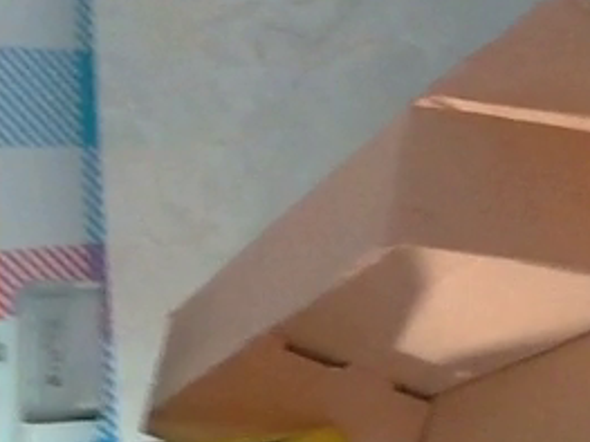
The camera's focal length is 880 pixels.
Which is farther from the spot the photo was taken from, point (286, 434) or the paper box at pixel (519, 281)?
point (286, 434)

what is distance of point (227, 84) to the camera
581 mm

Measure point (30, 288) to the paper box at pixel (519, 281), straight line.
141 mm

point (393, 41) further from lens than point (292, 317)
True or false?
true

